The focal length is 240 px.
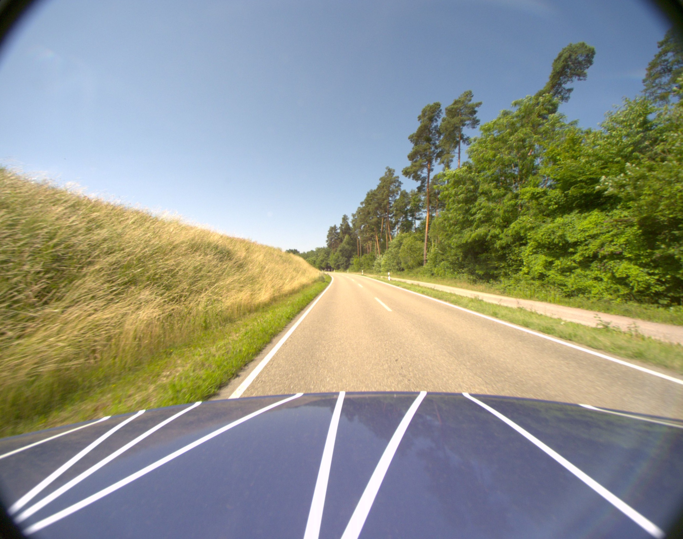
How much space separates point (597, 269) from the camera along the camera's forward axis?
10.8 meters

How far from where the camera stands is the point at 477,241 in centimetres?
1912

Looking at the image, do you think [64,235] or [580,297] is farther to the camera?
[580,297]

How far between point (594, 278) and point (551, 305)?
2.02 m

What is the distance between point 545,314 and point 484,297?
572cm

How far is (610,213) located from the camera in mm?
10851

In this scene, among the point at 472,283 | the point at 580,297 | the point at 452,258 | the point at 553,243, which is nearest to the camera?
the point at 580,297

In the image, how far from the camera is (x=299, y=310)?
939cm

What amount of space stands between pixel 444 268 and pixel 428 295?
46.0 feet

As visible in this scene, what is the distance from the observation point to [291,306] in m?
10.5

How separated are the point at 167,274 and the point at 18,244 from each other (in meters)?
3.70

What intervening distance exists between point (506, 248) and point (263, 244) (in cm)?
2427

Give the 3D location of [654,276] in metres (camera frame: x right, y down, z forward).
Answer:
(11.73, 0.15, 9.03)

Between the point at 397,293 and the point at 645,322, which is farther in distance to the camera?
the point at 397,293

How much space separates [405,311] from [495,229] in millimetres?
11346

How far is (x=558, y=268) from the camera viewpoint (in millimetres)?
12273

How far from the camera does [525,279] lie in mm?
14110

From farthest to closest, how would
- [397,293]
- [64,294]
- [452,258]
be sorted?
1. [452,258]
2. [397,293]
3. [64,294]

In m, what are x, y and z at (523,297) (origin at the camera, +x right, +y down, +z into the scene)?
(10.31, 1.42, 13.67)

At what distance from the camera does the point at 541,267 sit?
12911mm

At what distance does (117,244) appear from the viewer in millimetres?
7448

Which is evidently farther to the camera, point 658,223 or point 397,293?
point 397,293

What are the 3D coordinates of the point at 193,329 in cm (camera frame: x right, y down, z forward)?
(-357, 136, 572)
